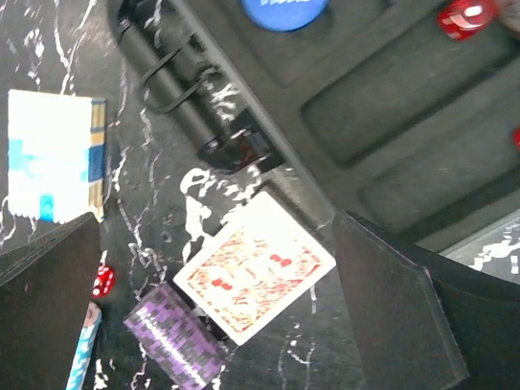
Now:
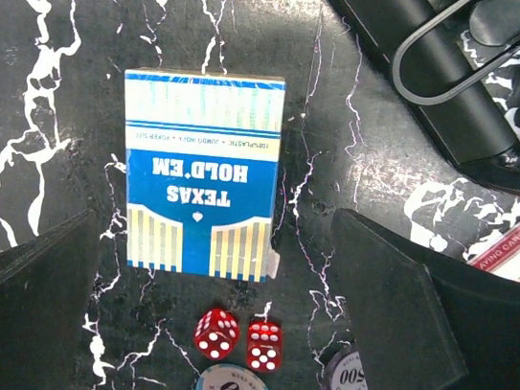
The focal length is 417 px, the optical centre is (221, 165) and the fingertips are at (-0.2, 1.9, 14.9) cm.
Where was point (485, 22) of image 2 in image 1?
[181, 65]
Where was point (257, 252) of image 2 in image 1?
[84, 205]
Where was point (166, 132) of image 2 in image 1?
[30, 128]
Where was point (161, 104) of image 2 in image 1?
[28, 111]
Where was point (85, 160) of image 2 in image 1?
out of view
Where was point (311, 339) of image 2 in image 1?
[133, 281]
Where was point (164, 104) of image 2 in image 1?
[29, 111]
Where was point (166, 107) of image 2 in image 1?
[30, 113]
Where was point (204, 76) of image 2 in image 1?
[52, 95]
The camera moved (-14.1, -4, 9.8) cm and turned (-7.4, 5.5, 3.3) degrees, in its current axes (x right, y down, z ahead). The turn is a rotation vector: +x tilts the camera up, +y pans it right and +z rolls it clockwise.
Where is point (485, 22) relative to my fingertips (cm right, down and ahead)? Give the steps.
Match in image 1: (181, 65)
Lens distortion: small
Corrected for the turn = (181, 65) rotated by (7.4, -5.5, -3.3) degrees = (130, 8)
Shift in x = 130 - 485 = -355 px
Pixels from centre = 130 - 221 = -91 px
Depth = (focal length * move right - pixels from centre * move ahead) / shift = (417 * (-14.1) - (-91) * 9.8) / (-355) = (-5879.7 - (-891.8)) / (-355) = -4987.9 / (-355) = 14.1 cm
Right of the camera = (x - centre x) * depth / focal length = (485 - 221) * 14.1 / 417 = 8.9 cm
Down from the camera = (y - centre y) * depth / focal length = (22 - 165) * 14.1 / 417 = -4.8 cm
From the fingertips = (right, down, depth) - fingertips = (8.9, -4.8, 14.1) - (-0.2, 1.9, 14.9) = (9.1, -6.7, -0.8) cm
Between the fingers? no
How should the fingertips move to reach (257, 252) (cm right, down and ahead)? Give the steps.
Match in image 1: (84, 205)
Lens distortion: small
Corrected for the turn = (84, 205) rotated by (7.4, -5.5, -3.3) degrees = (40, 161)
Shift in x = 40 - 257 = -217 px
Pixels from centre = 40 - 221 = -181 px
Depth = (focal length * move right - pixels from centre * move ahead) / shift = (417 * (-14.1) - (-181) * 9.8) / (-217) = (-5879.7 - (-1773.8)) / (-217) = -4105.9 / (-217) = 18.9 cm
Right of the camera = (x - centre x) * depth / focal length = (257 - 221) * 18.9 / 417 = 1.6 cm
Down from the camera = (y - centre y) * depth / focal length = (252 - 165) * 18.9 / 417 = 3.9 cm
From the fingertips = (right, down, depth) - fingertips = (1.6, 3.9, 18.9) - (-0.2, 1.9, 14.9) = (1.8, 2.0, 4.0) cm
Between the fingers? no
